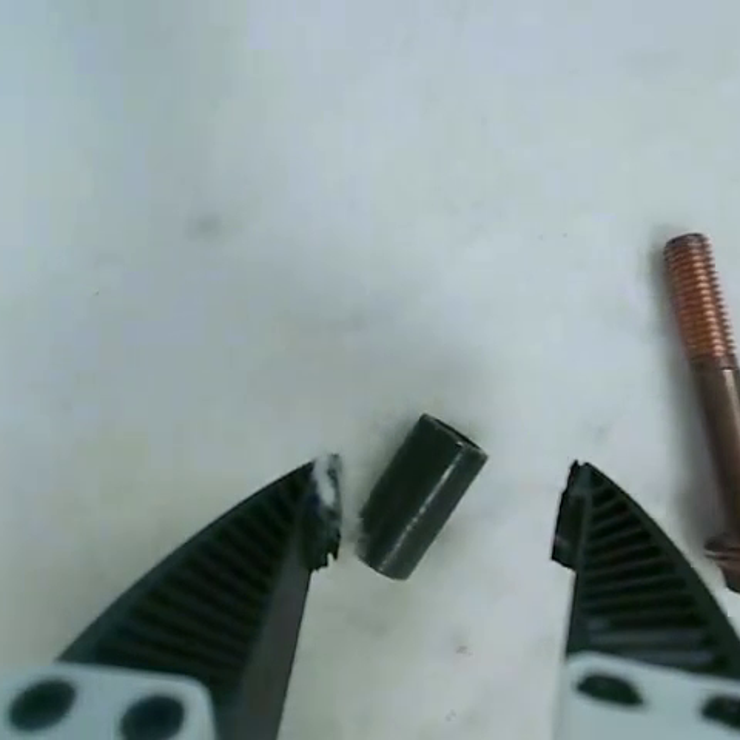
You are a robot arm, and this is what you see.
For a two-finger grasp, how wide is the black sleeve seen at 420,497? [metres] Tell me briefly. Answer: The black sleeve seen at 420,497 is roughly 0.019 m across.
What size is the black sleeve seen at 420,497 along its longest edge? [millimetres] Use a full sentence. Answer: At full length, the black sleeve seen at 420,497 measures close to 38 mm.
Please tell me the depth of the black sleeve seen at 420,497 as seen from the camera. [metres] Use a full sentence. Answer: Measured from the camera, the black sleeve seen at 420,497 is 0.159 m away.
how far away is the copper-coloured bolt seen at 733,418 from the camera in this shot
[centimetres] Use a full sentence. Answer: The copper-coloured bolt seen at 733,418 appears at a camera distance of 15.5 cm.
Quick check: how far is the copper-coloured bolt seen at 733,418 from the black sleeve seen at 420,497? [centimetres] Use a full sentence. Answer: The vector from the copper-coloured bolt seen at 733,418 to the black sleeve seen at 420,497 has a length of 7.2 cm.
